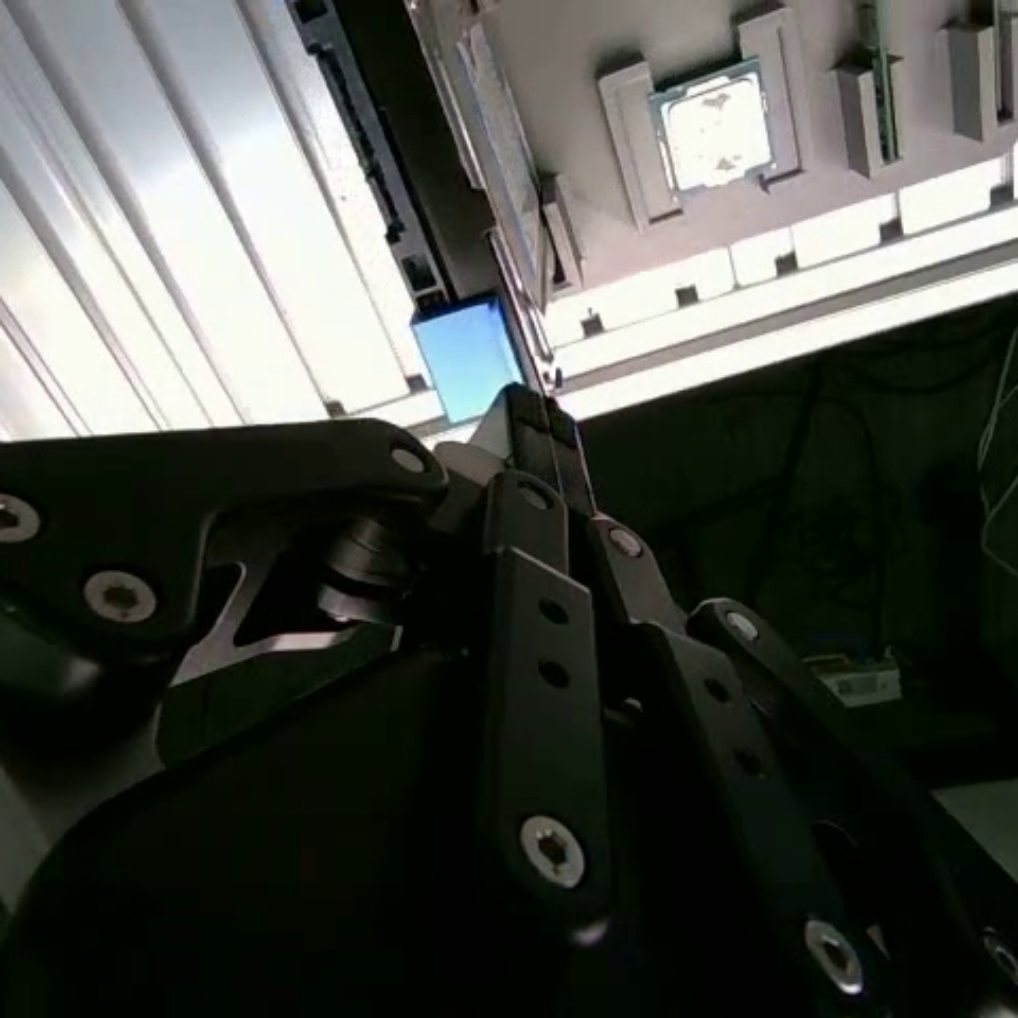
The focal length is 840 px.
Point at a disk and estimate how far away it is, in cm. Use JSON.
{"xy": [465, 357], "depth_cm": 19.0}
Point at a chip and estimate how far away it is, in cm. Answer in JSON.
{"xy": [715, 130], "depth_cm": 28.8}
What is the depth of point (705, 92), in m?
0.28
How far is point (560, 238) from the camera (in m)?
0.29
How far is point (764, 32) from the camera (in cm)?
27.3
